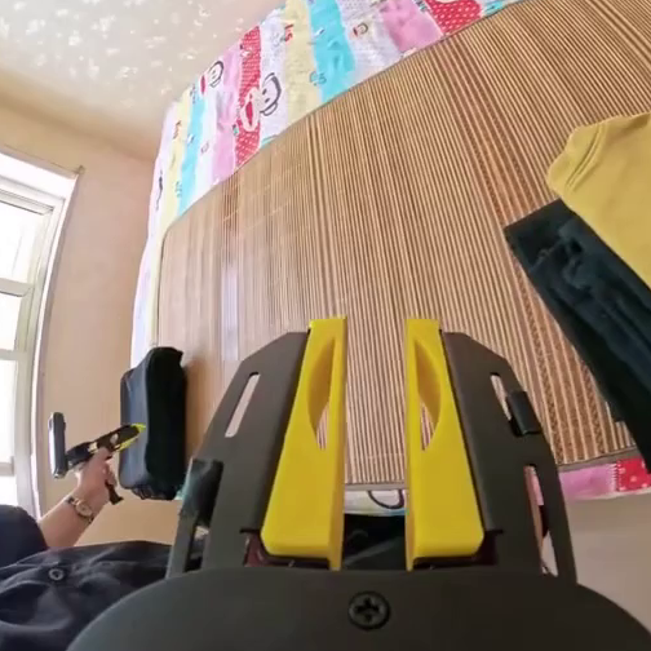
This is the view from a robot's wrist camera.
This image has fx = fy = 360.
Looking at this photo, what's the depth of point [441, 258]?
47 centimeters
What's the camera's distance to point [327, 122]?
69 centimeters
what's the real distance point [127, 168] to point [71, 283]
61 centimeters
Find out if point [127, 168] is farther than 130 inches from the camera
no
